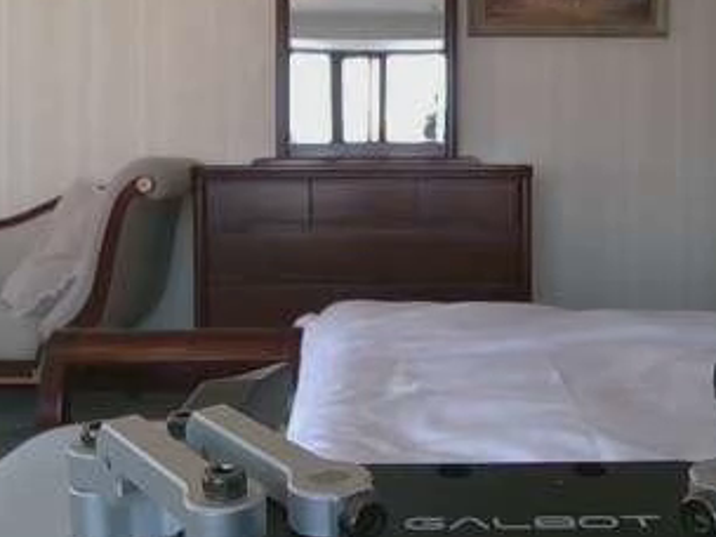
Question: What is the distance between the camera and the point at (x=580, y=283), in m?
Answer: 3.69

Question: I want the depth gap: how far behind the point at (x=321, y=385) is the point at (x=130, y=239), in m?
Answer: 1.80

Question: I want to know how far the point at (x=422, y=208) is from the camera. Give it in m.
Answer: 3.19

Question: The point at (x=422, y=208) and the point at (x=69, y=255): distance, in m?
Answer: 1.18

